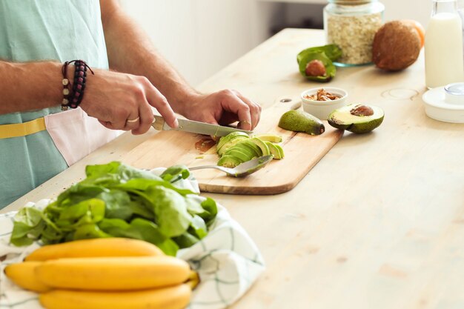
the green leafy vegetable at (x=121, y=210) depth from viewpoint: 136 centimeters
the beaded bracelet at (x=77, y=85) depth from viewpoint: 163 centimeters
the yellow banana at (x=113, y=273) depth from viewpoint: 127 centimeters
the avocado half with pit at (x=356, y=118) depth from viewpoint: 175 centimeters
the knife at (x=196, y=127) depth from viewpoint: 174 centimeters
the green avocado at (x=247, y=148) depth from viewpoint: 166 centimeters
